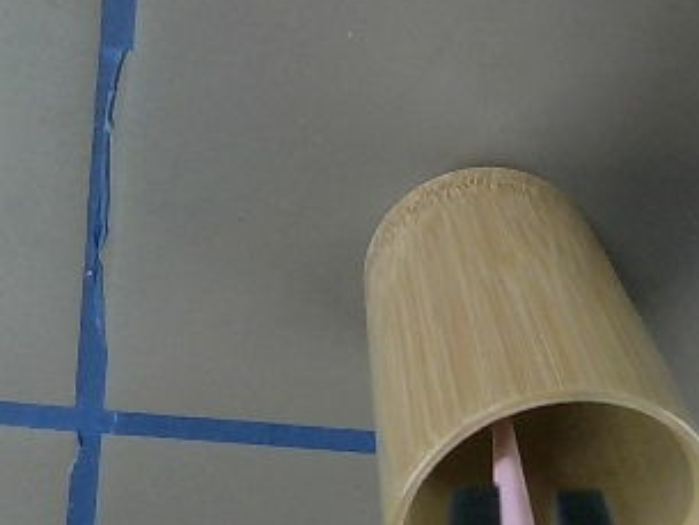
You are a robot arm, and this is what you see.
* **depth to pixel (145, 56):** 32.8 centimetres.
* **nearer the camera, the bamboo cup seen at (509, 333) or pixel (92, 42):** The bamboo cup seen at (509, 333).
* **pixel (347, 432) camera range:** 39.8 centimetres.
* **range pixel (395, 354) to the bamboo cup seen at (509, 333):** 4.3 centimetres.
